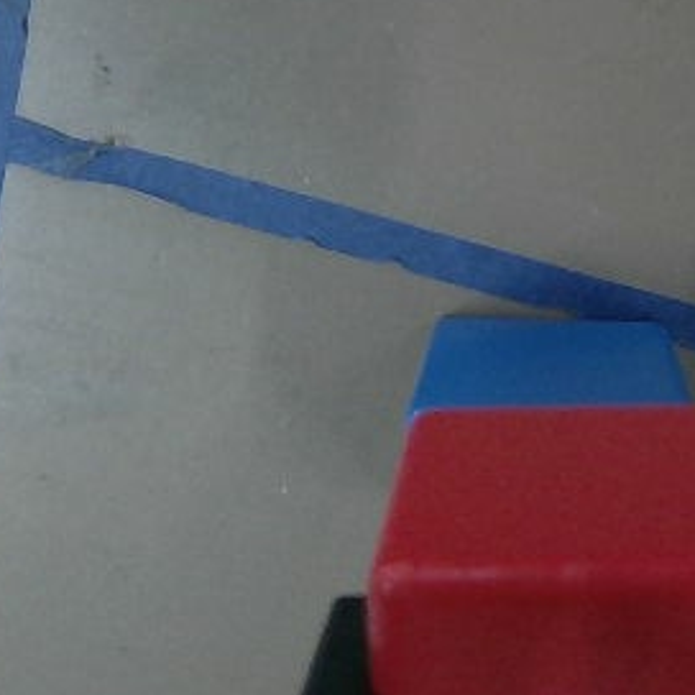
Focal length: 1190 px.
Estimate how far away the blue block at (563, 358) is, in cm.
22.9
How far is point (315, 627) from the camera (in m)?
0.267
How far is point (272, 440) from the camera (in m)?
0.256
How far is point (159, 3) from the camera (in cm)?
23.4
